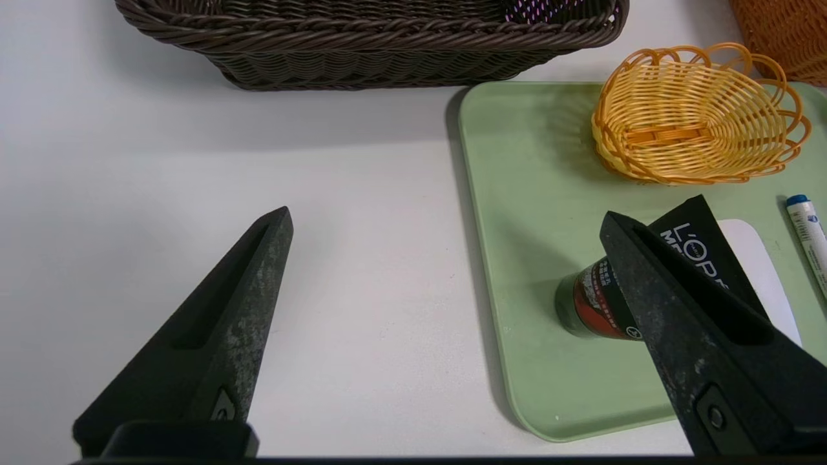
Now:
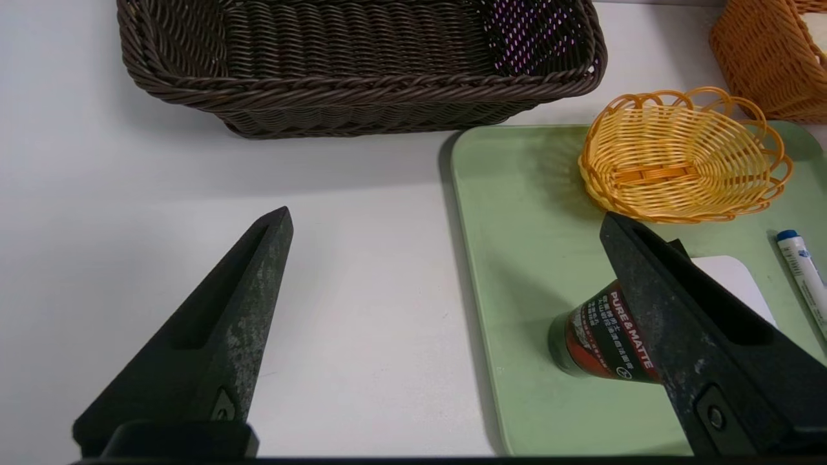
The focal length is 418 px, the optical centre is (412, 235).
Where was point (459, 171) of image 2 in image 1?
[467, 128]
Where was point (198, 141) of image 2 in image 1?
[193, 92]
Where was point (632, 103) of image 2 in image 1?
[649, 59]
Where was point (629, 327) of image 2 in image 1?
hidden
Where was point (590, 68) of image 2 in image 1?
[611, 17]
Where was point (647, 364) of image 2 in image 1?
hidden
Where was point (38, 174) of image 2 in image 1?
[23, 123]
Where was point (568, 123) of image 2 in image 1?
[580, 81]
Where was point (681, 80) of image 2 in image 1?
[698, 38]
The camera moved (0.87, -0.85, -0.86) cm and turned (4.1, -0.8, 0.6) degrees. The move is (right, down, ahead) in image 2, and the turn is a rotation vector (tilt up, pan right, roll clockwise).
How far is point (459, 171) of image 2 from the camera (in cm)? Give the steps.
Match in image 1: (467, 128)
Lens distortion: small
With the camera's turn undone = (467, 128) rotated by (-4.1, 0.8, -0.6) degrees = (471, 159)
Shift in x = 471 − 459 = 12 px
Pixels from centre = 471 − 412 = 59 px
Depth = (focal length × move right − pixels from centre × move ahead) ÷ shift = (418 × 0.87 − 59 × (-0.86)) ÷ 12 = (363.66 − (-50.74)) ÷ 12 = 414.4 ÷ 12 = 34.5 cm
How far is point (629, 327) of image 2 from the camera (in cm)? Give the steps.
Match in image 1: hidden, so can't triangulate
Depth by eye ≈ 23.1 cm
